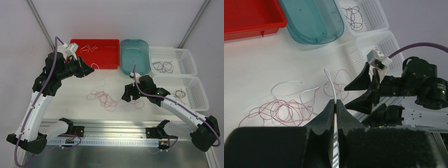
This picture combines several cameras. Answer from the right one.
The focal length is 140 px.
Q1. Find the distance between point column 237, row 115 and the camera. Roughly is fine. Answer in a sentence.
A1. Point column 237, row 115 lies at roughly 388 millimetres from the camera.

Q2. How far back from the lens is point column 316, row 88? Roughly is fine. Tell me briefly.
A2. The camera depth at point column 316, row 88 is 548 millimetres.

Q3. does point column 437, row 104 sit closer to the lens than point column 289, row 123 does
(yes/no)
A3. Yes.

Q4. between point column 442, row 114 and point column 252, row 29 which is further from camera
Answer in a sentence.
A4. Comparing point column 442, row 114 with point column 252, row 29, the object at greater depth is point column 442, row 114.

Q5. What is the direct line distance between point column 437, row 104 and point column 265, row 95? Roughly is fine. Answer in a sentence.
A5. distance from point column 437, row 104 to point column 265, row 95 is roughly 495 millimetres

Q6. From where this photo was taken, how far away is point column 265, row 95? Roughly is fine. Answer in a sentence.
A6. Seen from the camera, point column 265, row 95 lies at a depth of 440 millimetres.

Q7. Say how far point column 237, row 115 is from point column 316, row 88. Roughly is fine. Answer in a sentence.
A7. The real-world distance between point column 237, row 115 and point column 316, row 88 is approximately 269 millimetres.

